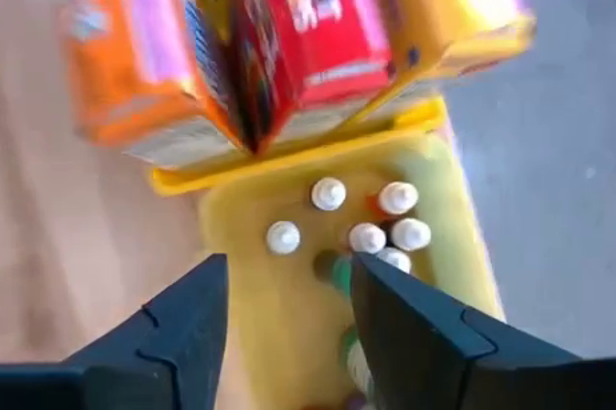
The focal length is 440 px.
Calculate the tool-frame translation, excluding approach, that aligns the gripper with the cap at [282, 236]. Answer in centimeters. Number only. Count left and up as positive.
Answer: (-0.3, -4.6)
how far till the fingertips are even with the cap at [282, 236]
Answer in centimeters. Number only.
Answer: 12.2
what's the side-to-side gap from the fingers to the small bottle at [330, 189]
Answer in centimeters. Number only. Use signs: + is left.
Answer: -2.8
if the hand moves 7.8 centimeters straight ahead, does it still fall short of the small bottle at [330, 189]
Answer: yes
